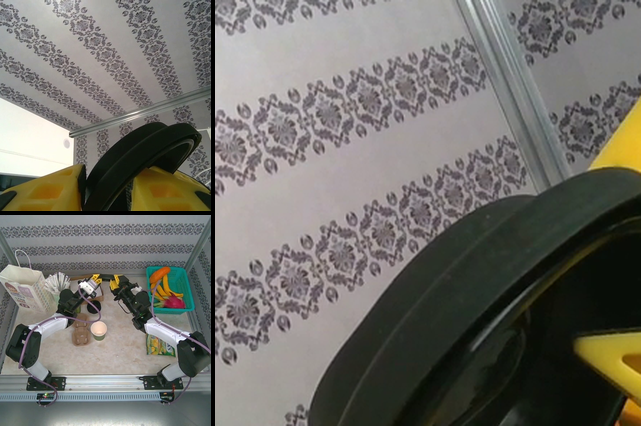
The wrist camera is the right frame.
depth of the spot at <468, 147>
711 millimetres
Give the depth of the lid @ <476, 317> relative to the camera.
68 millimetres
What's the camera depth reading for the spot at <273, 100>?
543 millimetres
Depth-wise, how much farther is the spot at <595, 67> than the spot at <218, 226>?
234 millimetres
Work out which of the spot at <414, 100> and the spot at <470, 333> is closer to the camera.
the spot at <470, 333>
Checking: how far is the spot at <273, 100> from the lid @ <476, 317>?
514 millimetres
